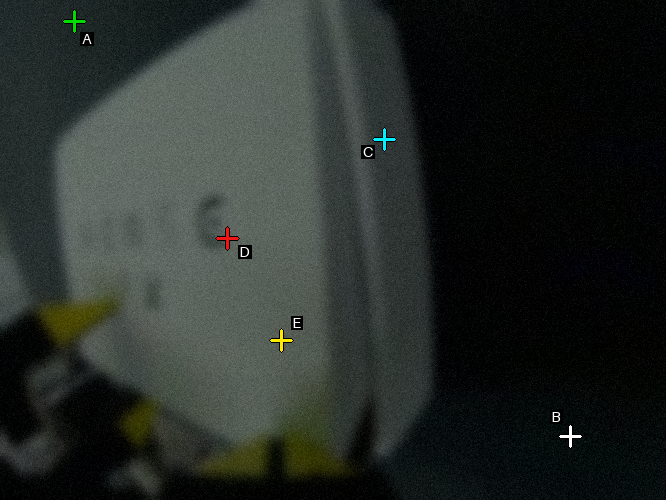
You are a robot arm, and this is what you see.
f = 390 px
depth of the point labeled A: 22 cm
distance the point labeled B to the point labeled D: 14 cm
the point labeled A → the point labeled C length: 29 cm
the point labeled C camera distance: 10 cm
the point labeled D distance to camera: 11 cm
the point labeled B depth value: 12 cm
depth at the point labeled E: 10 cm
